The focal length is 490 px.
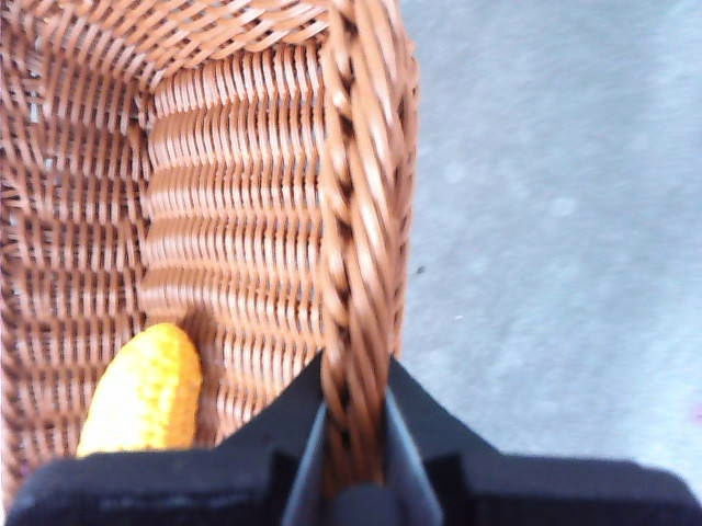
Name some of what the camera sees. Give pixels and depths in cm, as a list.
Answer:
- yellow vegetable (144, 391): 17.9 cm

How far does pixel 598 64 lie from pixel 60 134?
0.881ft

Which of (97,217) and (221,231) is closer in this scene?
(221,231)

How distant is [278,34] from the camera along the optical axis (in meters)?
0.176

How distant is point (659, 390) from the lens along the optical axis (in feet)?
0.831

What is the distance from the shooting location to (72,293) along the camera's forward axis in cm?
21.6

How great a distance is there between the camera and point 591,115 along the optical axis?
267 millimetres

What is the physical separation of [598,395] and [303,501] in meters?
0.229

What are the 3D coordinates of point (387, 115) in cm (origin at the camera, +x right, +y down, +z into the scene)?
(0.5, -2.7, 9.3)

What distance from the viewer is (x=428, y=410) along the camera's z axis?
0.094m

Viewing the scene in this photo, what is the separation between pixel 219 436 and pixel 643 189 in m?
0.236

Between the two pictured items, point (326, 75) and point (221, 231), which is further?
point (221, 231)

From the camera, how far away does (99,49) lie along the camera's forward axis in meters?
0.211

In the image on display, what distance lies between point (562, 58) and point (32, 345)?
293 mm

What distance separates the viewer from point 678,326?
9.91 inches

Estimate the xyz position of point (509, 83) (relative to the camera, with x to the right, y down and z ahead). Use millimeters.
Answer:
(84, -100, 280)

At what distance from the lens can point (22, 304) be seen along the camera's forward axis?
0.201 m

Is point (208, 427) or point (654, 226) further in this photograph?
point (654, 226)
